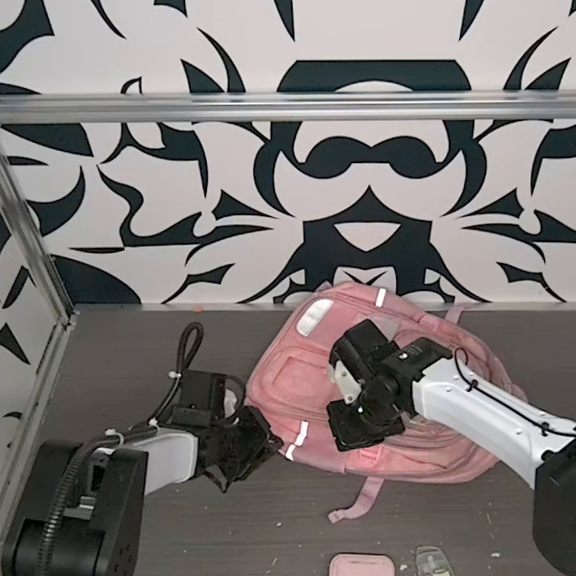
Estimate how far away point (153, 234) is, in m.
1.15
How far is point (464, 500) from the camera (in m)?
0.98
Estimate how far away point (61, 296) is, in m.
1.24
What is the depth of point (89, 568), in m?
0.51
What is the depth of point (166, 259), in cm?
120.4
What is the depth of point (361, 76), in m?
0.96
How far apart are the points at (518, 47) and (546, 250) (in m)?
0.40
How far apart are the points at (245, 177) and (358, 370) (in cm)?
46.3
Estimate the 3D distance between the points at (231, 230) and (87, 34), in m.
0.37
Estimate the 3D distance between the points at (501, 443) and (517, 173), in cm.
62.4
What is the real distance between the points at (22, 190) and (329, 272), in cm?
55.0
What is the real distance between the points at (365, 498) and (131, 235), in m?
0.64
